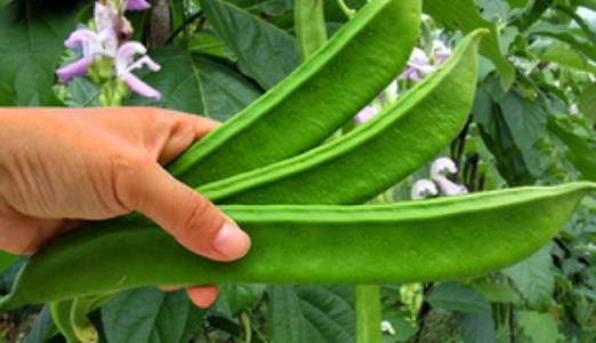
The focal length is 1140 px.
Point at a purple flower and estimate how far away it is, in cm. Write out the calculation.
Position in the image: (88, 52)
Edge pixels: (59, 78), (109, 31)
Size in pixels = √((109 − 59)² + (78 − 31)²) = 69 px
Physical size ≈ 3.5 cm
Distance from the camera = focal length × physical size ÷ size in pixels = 1140 × 3.5 ÷ 69 = 57.8 cm
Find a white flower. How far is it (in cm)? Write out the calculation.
Position in the image: (131, 65)
Edge pixels: (123, 44), (150, 97)
Size in pixels = √((150 − 123)² + (97 − 44)²) = 59 px
Physical size ≈ 3.1 cm
Distance from the camera = focal length × physical size ÷ size in pixels = 1140 × 3.1 ÷ 59 = 59.9 cm
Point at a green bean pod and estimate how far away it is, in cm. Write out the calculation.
Position in the image: (368, 144)
Edge pixels: (215, 201), (475, 87)
Size in pixels = √((475 − 215)² + (201 − 87)²) = 284 px
Physical size ≈ 11.5 cm
Distance from the camera = focal length × physical size ÷ size in pixels = 1140 × 11.5 ÷ 284 = 46.2 cm
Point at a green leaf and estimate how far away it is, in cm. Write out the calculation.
Position in the image: (196, 85)
Edge pixels: (139, 73), (257, 96)
Size in pixels = √((257 − 139)² + (96 − 73)²) = 120 px
Physical size ≈ 6.6 cm
Distance from the camera = focal length × physical size ÷ size in pixels = 1140 × 6.6 ÷ 120 = 62.7 cm
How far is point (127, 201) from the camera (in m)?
0.446
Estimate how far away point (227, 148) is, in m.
0.476
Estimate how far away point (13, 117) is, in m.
0.445
